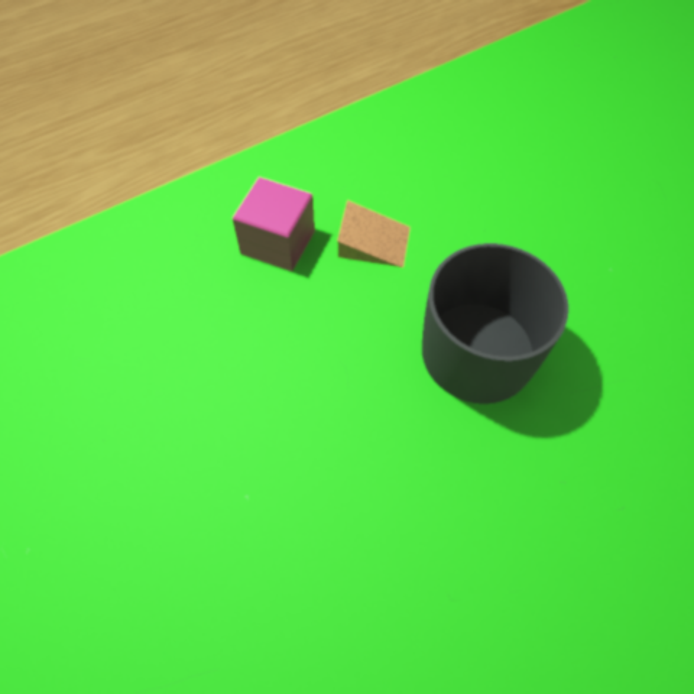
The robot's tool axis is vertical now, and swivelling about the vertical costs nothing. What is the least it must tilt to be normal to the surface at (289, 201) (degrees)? approximately 0°
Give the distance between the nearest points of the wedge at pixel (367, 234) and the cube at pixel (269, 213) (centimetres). approximately 2.3 centimetres
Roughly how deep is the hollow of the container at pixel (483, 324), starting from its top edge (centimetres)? approximately 6.9 centimetres
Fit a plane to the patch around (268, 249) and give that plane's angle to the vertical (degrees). approximately 0°
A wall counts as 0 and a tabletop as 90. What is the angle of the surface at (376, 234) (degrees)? approximately 69°
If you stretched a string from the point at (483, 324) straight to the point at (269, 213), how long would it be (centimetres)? approximately 18.2 centimetres
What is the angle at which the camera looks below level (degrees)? approximately 61°
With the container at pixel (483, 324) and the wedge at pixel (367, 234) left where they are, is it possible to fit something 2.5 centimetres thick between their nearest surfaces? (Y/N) Y
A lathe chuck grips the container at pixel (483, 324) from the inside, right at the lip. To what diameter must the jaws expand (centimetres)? approximately 8.6 centimetres
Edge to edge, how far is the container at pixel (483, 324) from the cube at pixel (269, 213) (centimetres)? approximately 11.3 centimetres
